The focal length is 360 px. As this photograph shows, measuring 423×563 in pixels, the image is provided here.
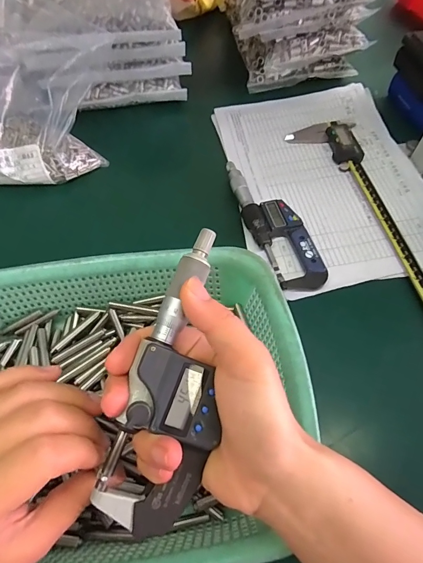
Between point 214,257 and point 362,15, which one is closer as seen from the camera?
point 214,257

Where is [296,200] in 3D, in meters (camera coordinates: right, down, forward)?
(0.098, -0.094, 0.424)

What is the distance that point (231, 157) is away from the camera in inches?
18.09

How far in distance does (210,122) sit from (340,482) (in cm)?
45.0

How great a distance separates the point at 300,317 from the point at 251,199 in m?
0.14

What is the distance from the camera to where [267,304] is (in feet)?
0.94

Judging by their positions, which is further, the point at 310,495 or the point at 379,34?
the point at 379,34

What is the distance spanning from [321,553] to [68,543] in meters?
0.17

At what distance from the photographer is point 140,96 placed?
0.50 meters

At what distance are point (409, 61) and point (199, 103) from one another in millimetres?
272

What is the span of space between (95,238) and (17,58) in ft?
0.72

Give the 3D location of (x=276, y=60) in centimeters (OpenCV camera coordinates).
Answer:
(8.5, -28.9, 47.6)

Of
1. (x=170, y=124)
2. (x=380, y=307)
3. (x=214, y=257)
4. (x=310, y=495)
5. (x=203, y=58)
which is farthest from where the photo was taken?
(x=203, y=58)

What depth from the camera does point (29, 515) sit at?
7.16 inches

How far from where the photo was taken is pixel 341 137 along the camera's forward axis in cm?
44.9

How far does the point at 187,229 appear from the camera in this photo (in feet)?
1.50

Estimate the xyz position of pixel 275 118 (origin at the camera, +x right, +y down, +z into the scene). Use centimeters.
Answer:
(8.5, -21.9, 48.8)

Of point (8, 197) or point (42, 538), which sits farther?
point (8, 197)

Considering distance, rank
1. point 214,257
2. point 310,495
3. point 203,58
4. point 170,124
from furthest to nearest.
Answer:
point 203,58, point 170,124, point 214,257, point 310,495

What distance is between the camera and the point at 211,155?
46.9cm

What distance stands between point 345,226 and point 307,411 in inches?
9.17

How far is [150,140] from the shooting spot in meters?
0.49

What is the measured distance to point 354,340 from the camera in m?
0.35
